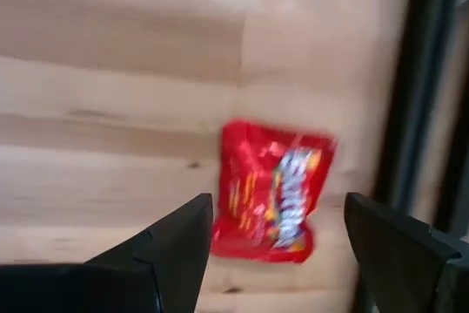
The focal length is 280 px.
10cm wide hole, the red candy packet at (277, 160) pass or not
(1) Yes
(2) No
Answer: 1
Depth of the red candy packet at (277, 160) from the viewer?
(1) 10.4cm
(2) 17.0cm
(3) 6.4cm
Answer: 2
